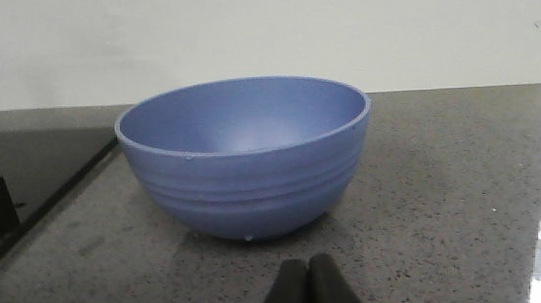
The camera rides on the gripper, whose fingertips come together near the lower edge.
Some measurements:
Horizontally, the light blue bowl at (248, 158) is offset from the gripper to the left.
